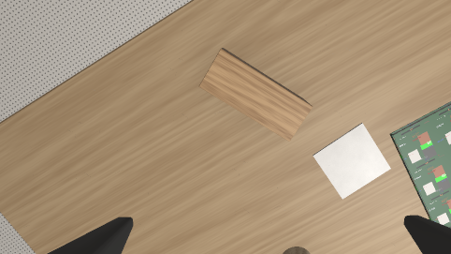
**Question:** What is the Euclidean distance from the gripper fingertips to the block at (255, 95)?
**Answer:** Roughly 286 millimetres.

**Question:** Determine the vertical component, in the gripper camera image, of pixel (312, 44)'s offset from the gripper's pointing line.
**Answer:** I'd say 58 millimetres up.

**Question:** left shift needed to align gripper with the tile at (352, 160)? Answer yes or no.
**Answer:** No.

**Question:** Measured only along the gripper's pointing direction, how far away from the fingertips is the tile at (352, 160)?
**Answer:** Something like 350 millimetres.

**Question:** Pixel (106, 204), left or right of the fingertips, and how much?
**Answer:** Estimate: 197 millimetres to the left.

